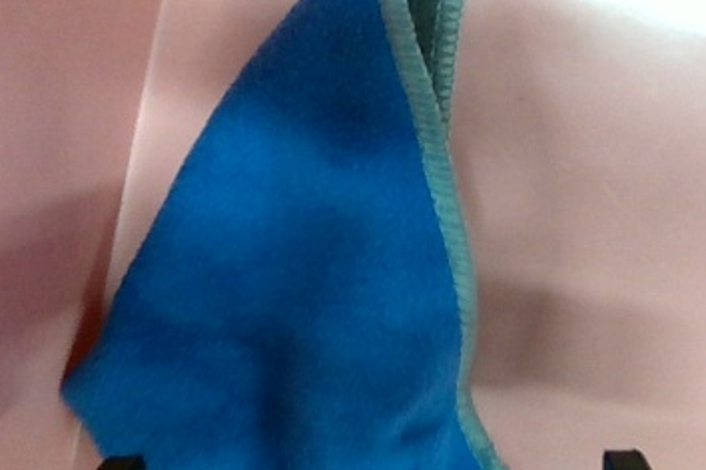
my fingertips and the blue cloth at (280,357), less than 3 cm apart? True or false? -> False.
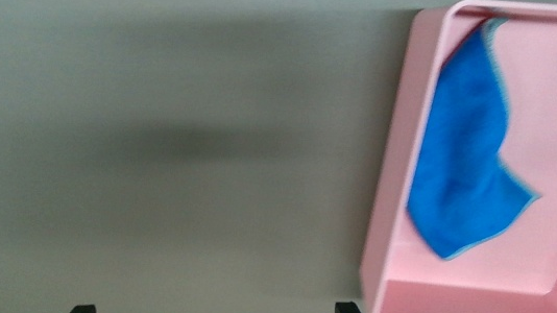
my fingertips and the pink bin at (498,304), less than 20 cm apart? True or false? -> False.
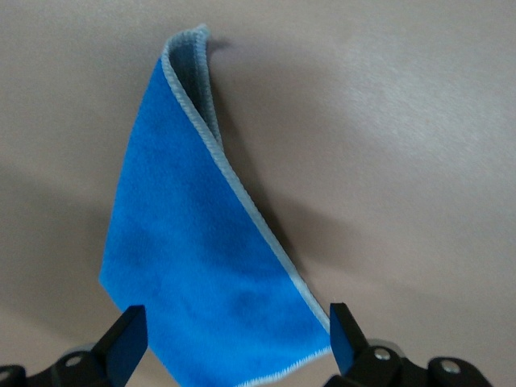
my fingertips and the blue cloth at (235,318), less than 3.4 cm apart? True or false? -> False.
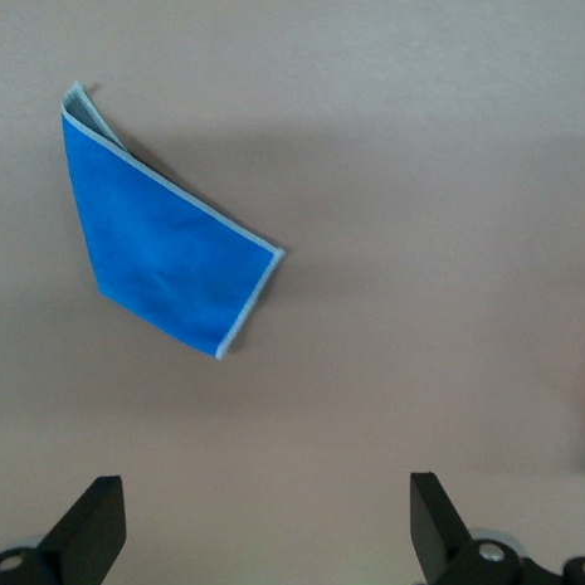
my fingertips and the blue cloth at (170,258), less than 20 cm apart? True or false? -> False.
